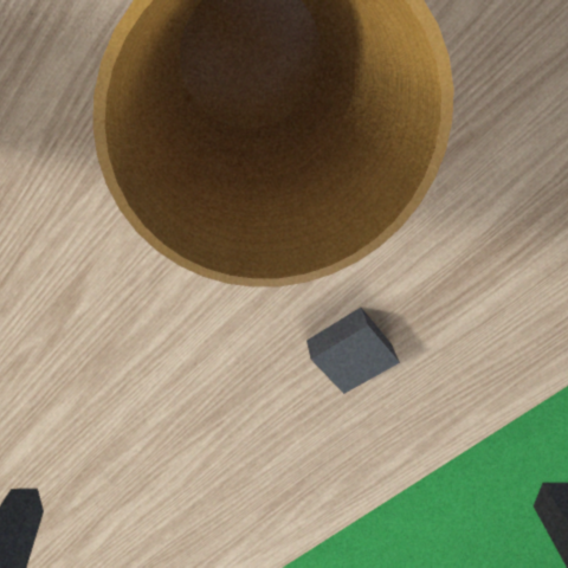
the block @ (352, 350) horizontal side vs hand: right
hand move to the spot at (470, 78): right: 9.5 cm, up: 3.3 cm and forward: 18.8 cm
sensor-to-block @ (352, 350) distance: 29.6 cm
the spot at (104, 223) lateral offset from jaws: left: 6.8 cm
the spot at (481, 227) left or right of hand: right
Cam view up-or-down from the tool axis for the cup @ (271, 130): up
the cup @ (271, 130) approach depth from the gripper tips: 17.8 cm
